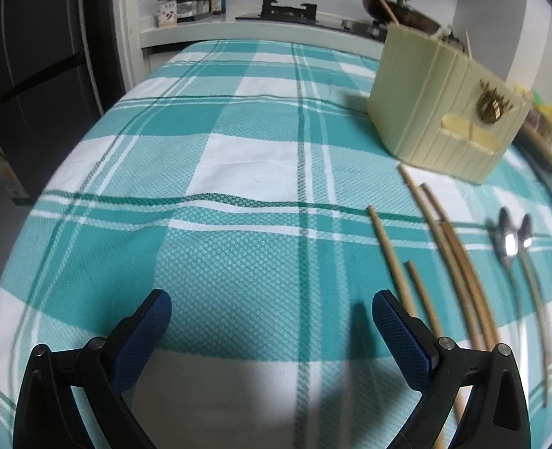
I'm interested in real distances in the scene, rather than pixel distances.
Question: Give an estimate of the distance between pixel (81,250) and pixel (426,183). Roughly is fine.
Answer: approximately 28 centimetres

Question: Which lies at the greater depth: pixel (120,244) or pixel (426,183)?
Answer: pixel (426,183)

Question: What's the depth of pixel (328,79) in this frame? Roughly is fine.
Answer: approximately 32 centimetres

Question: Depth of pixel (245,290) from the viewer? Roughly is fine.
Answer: approximately 12 centimetres

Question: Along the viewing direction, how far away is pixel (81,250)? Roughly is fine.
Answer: approximately 12 centimetres

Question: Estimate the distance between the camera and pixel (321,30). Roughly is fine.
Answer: approximately 44 centimetres

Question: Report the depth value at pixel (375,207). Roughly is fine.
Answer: approximately 16 centimetres

